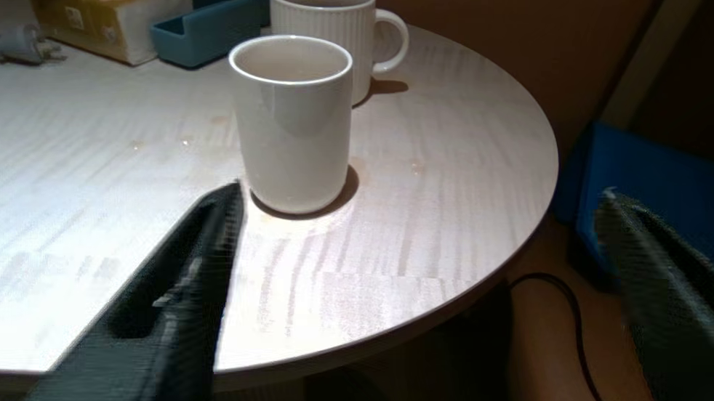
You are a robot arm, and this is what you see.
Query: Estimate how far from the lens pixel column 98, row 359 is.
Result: Approximately 7.2 centimetres
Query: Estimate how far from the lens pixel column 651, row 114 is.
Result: Approximately 73.7 centimetres
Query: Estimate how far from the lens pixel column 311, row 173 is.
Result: Approximately 29.9 centimetres
